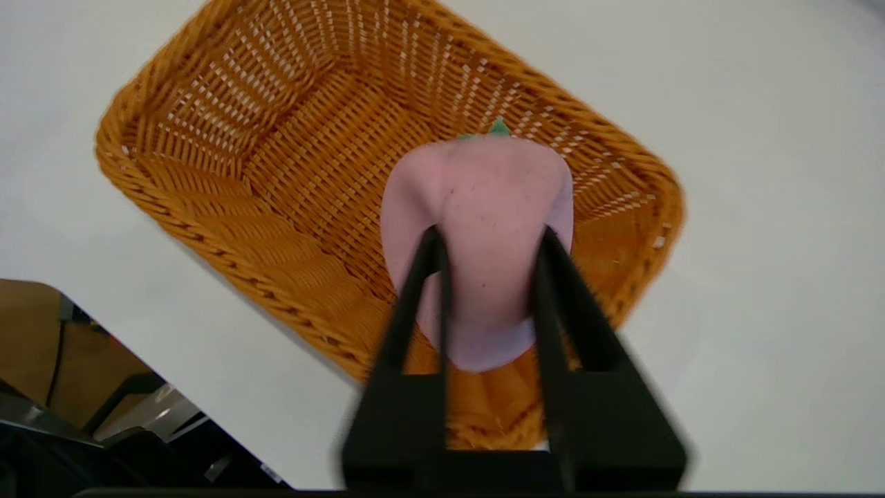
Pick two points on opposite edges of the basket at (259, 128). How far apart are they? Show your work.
True size ~ 21.4 cm
Opposite edges: (283, 321), (495, 43)
Apparent size = sqrt((495 - 283)**2 + (321 - 43)**2) = 350 px
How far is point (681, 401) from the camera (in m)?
0.335
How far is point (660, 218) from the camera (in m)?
0.268
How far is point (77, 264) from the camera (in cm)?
35.1
